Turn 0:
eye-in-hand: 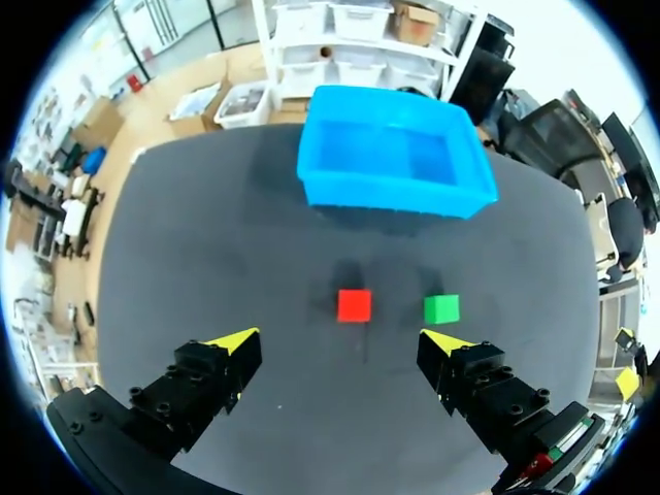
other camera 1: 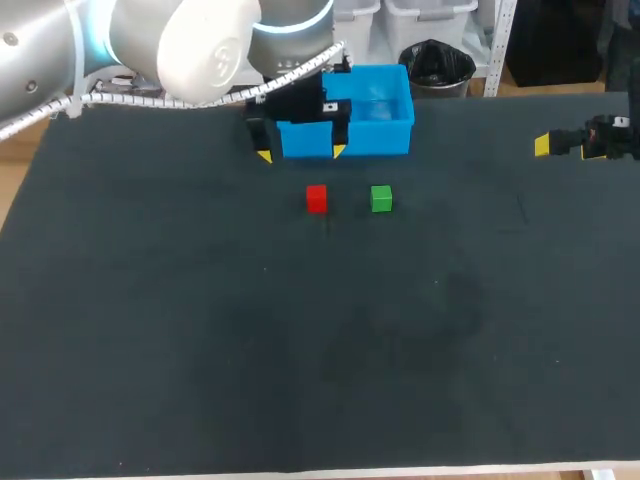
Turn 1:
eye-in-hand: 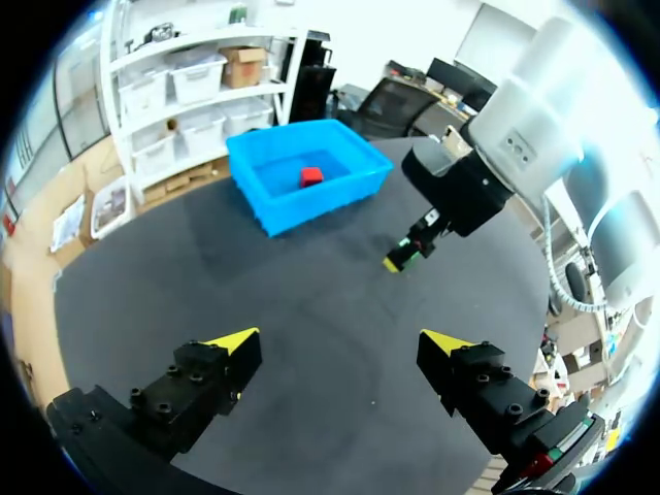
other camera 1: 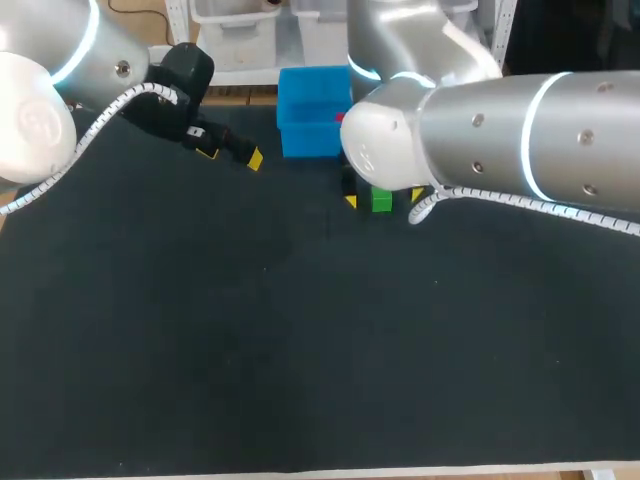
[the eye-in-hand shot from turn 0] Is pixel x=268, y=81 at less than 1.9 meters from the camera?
yes

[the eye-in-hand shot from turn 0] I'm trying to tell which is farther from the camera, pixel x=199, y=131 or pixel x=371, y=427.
pixel x=199, y=131

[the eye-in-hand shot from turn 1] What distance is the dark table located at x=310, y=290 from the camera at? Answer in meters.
0.261 meters

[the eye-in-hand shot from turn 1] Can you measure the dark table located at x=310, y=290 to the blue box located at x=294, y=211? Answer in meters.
0.102 meters

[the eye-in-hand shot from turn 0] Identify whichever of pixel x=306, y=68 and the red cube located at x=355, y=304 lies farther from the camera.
pixel x=306, y=68

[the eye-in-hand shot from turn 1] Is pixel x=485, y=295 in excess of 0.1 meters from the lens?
yes

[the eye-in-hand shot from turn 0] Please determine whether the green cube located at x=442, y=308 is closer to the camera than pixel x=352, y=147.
yes

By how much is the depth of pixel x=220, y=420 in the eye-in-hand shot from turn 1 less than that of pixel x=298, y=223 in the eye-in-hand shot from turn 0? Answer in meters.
0.108 meters

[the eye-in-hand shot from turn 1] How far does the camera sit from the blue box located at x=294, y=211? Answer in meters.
0.274 meters

